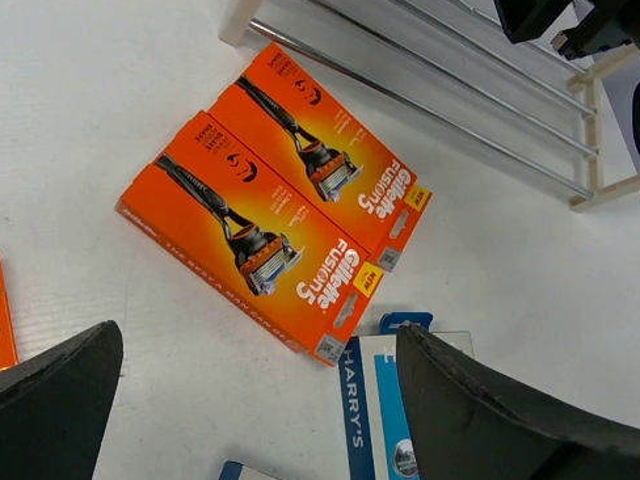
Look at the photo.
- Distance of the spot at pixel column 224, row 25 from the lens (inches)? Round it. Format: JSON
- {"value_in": 17}
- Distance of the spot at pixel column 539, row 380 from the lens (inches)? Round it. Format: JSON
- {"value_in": 21}
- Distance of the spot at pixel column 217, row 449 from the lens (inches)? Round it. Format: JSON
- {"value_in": 14}
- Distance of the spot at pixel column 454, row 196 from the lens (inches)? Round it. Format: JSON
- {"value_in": 21}
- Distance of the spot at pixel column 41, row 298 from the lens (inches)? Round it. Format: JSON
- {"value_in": 13}
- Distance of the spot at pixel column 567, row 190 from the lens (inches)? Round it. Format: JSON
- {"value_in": 25}
